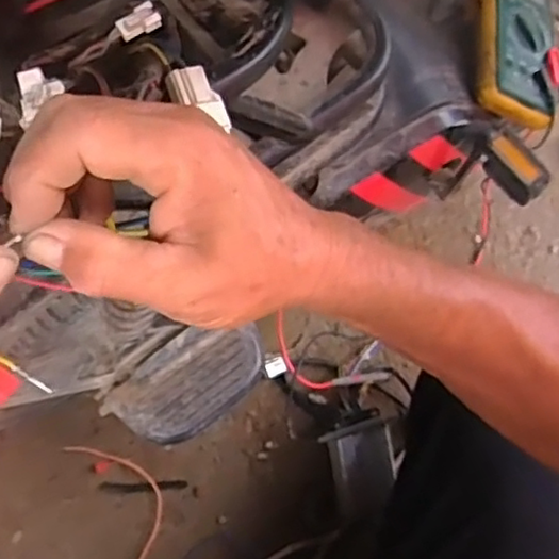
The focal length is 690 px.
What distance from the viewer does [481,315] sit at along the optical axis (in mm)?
305

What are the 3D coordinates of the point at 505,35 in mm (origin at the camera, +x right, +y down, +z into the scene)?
(220, -238, 659)

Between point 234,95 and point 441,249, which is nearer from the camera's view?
point 234,95

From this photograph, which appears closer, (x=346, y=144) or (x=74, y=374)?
(x=346, y=144)

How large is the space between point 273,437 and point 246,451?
0.130ft

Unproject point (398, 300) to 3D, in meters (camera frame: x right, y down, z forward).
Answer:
(0.051, 0.009, 0.294)

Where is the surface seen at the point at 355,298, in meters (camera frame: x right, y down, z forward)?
(0.032, 0.008, 0.292)

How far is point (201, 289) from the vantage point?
0.857 ft

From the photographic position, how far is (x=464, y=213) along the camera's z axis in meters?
0.957

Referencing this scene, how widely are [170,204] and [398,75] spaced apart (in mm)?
410

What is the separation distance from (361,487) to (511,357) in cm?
53.4

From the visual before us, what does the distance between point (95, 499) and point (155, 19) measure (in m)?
0.684

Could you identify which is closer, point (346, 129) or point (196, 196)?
point (196, 196)

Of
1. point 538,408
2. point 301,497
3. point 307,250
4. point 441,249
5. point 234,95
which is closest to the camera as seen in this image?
point 307,250

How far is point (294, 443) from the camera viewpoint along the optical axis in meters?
0.849

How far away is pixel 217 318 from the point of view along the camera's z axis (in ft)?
0.905

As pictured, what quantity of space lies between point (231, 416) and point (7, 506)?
0.285 metres

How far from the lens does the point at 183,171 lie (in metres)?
0.246

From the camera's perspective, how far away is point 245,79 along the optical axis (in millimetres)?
385

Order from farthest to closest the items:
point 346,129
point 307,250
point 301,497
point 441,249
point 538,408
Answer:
point 441,249, point 301,497, point 346,129, point 538,408, point 307,250

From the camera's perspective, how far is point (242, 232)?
0.259 m

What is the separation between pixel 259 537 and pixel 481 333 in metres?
0.605

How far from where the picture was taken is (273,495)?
33.07 inches
